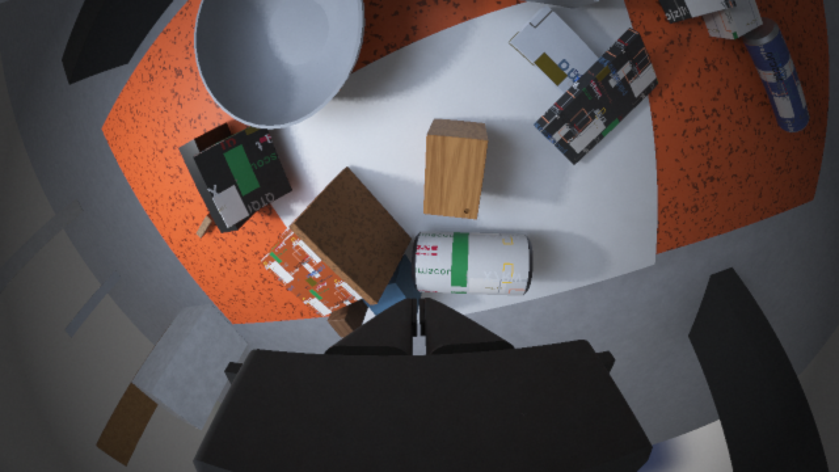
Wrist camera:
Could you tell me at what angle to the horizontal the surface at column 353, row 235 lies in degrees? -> 75
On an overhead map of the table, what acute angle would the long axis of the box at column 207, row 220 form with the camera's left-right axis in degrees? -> 39
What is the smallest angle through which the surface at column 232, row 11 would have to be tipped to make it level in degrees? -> 53
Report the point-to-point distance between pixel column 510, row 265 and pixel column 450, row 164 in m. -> 0.117
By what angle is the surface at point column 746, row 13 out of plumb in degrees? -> 90
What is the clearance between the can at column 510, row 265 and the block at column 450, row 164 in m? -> 0.037
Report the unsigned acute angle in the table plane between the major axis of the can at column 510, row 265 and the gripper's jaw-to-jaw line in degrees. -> 3
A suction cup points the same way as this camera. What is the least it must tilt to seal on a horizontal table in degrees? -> 36
